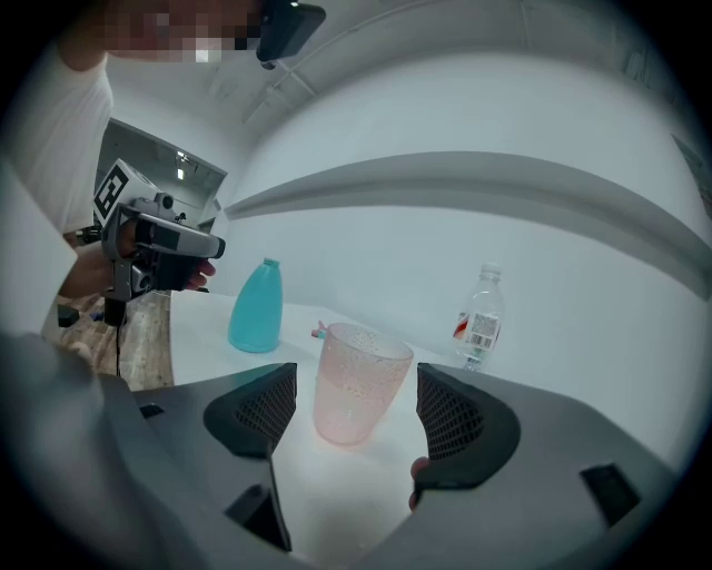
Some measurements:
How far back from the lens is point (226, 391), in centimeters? Along the camera's viewing axis, point (226, 391) is 4.6 centimeters out.
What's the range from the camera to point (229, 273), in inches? Measured from the camera, point (229, 273) is 74.0 inches away.
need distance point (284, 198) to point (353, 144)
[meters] Between point (284, 198) and point (353, 144), the distance is 0.894 meters.
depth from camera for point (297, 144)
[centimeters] In camera coordinates, point (297, 144) has a depth of 122.8 centimeters.
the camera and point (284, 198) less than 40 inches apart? no
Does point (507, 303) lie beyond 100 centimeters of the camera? no
